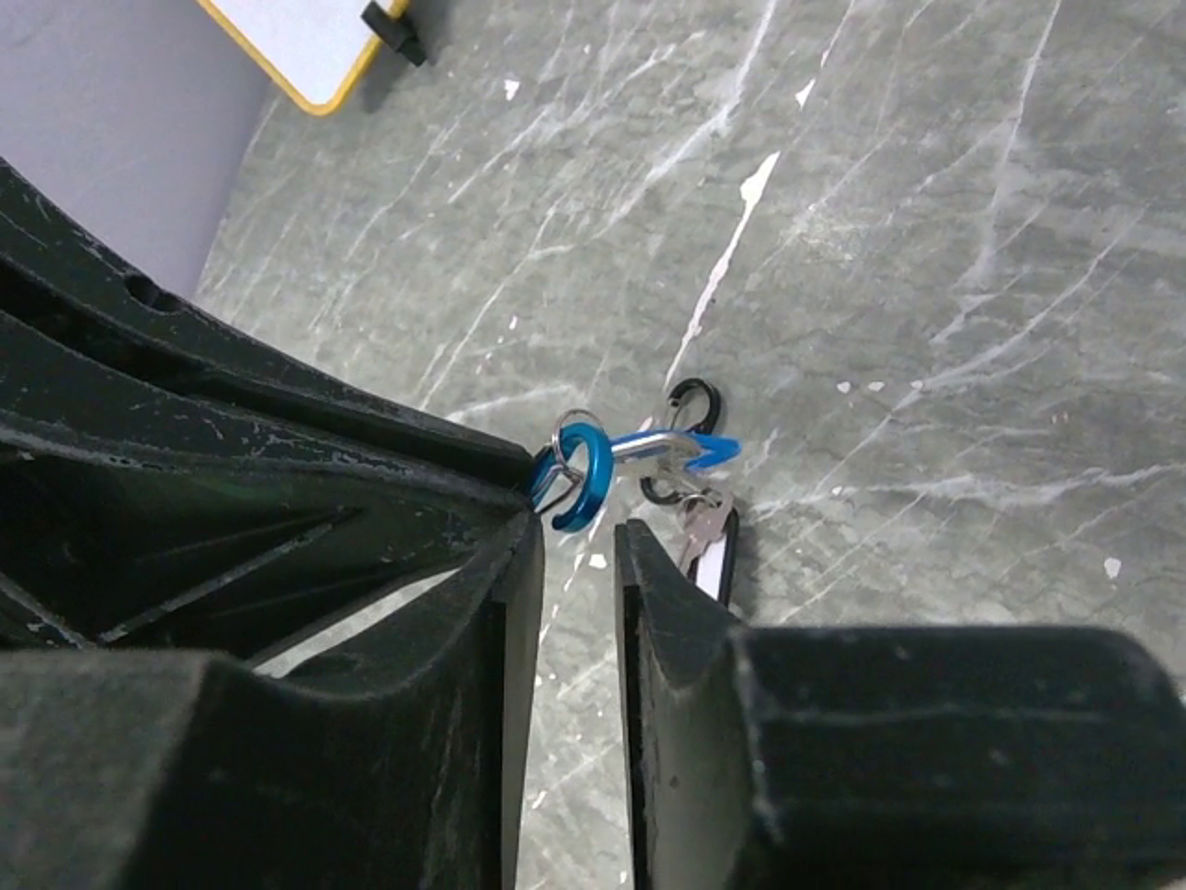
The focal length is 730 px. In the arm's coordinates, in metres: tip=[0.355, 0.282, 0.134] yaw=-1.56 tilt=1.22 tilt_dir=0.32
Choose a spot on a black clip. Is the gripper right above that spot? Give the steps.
Black clip: at (397, 32)
Spot straight below the gripper: (833, 556)
Gap right in the image ~ -0.229 m
Gap up in the image ~ 0.312 m
Image right, in the arm's axes = (cos(yaw), sin(yaw)) = (cos(-1.56), sin(-1.56)) = (0.011, -1.000)
Image up, in the arm's axes = (-sin(yaw), cos(yaw)) = (1.000, 0.011)
Move = gap right * image right + gap up * image up = -0.229 * (0.011, -1.000) + 0.312 * (1.000, 0.011) = (0.309, 0.232) m
Target = tip + move = (0.355, 0.282) + (0.309, 0.232) = (0.664, 0.514) m
Distance to move = sqrt(0.309**2 + 0.232**2) = 0.386 m
Lined up (within 0.02 m)? 0.386 >= 0.02, so no
